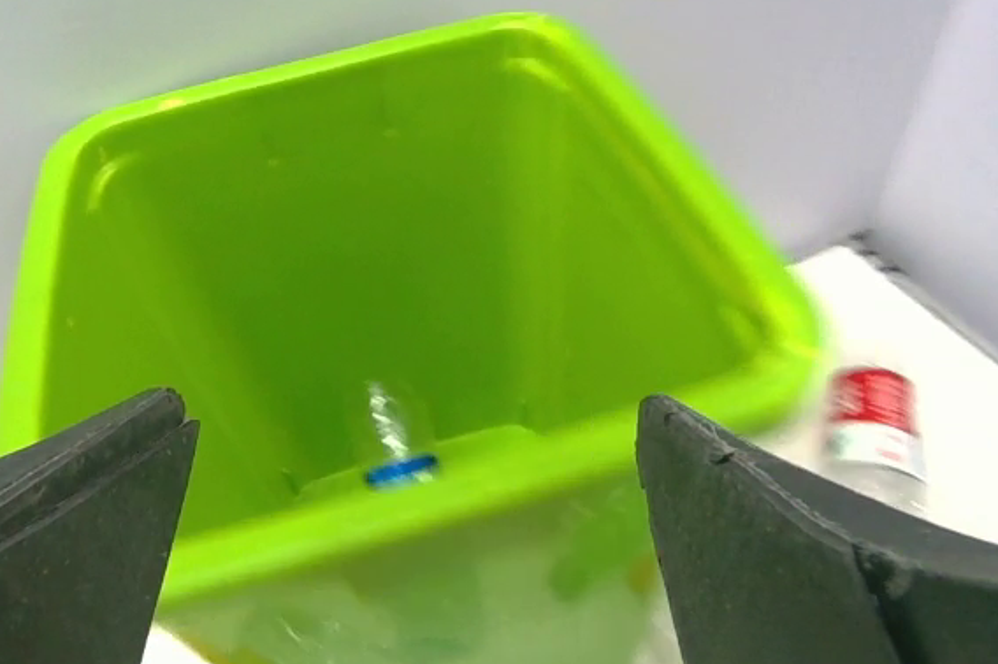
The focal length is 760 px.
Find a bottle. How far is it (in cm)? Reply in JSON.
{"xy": [875, 455], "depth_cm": 56.1}
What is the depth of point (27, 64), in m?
0.381
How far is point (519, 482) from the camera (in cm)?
22.4
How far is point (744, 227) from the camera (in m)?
0.295
